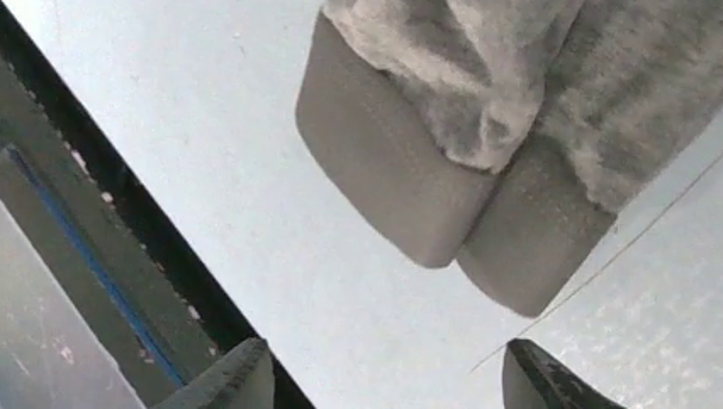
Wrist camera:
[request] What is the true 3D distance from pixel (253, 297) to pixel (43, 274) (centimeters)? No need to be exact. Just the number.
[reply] 23
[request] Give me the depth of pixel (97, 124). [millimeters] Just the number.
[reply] 357
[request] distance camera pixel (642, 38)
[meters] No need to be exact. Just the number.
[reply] 0.13
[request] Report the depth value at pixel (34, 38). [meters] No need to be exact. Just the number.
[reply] 0.37
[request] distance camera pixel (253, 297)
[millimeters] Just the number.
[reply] 314
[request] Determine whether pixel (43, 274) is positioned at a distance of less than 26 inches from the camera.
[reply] yes
